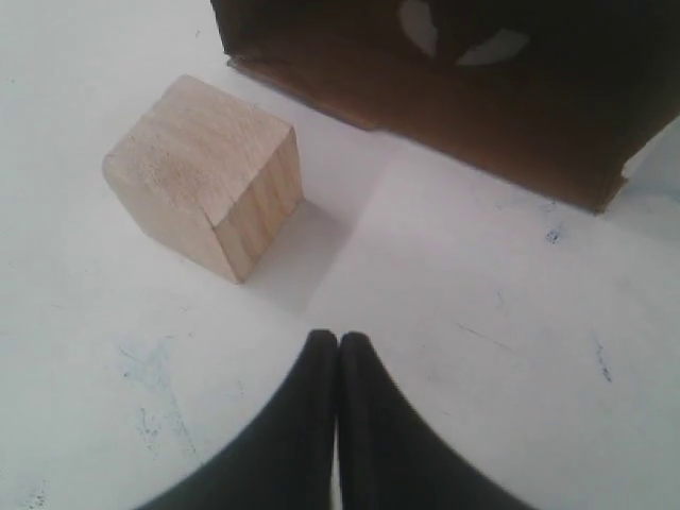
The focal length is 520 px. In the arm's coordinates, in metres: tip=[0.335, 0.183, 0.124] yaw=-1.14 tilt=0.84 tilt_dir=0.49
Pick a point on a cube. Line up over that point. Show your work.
Cube: at (204, 172)
Where the gripper would land: (349, 438)
Gap right in the image ≈ -0.059 m
Gap up in the image ≈ 0.097 m
Image right, in the arm's axes = (cos(yaw), sin(yaw)) = (cos(-1.14), sin(-1.14)) = (0.418, -0.909)
Image up, in the arm's axes = (-sin(yaw), cos(yaw)) = (0.909, 0.418)
Move = gap right · image right + gap up · image up = -0.059 · (0.418, -0.909) + 0.097 · (0.909, 0.418) = (0.064, 0.094) m
Target = tip + move = (0.335, 0.183) + (0.064, 0.094) = (0.399, 0.277) m
Distance to move = √(0.064² + 0.094²) = 0.114 m
Lined up before the move (within 0.02 m)? 0.114 ≥ 0.02, so no
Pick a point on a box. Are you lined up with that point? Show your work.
Box: at (554, 119)
Where the gripper would land: (349, 438)
Gap right in the image ≈ 0.119 m
Gap up in the image ≈ 0.175 m
Image right, in the arm's axes = (cos(yaw), sin(yaw)) = (cos(-1.14), sin(-1.14)) = (0.418, -0.909)
Image up, in the arm's axes = (-sin(yaw), cos(yaw)) = (0.909, 0.418)
Move = gap right · image right + gap up · image up = 0.119 · (0.418, -0.909) + 0.175 · (0.909, 0.418) = (0.209, -0.035) m
Target = tip + move = (0.335, 0.183) + (0.209, -0.035) = (0.544, 0.148) m
Distance to move = √(0.209² + (-0.035)²) = 0.212 m
Lined up (within 0.02 m)? 0.212 ≥ 0.02, so no
